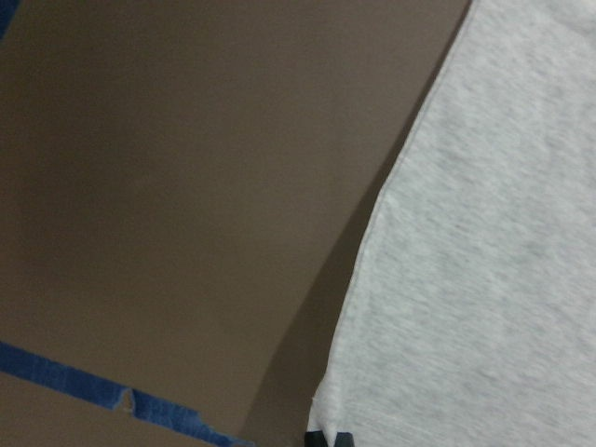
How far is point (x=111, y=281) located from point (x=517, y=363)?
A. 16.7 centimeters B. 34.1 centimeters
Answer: A
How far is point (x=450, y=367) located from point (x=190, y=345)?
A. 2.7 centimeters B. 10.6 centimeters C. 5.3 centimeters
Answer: B
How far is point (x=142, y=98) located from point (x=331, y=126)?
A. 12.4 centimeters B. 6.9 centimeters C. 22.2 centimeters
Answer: B
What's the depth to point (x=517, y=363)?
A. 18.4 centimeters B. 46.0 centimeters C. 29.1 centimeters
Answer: A
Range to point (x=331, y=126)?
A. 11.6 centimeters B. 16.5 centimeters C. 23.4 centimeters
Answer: B
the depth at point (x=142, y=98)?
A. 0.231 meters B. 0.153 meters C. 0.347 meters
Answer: B
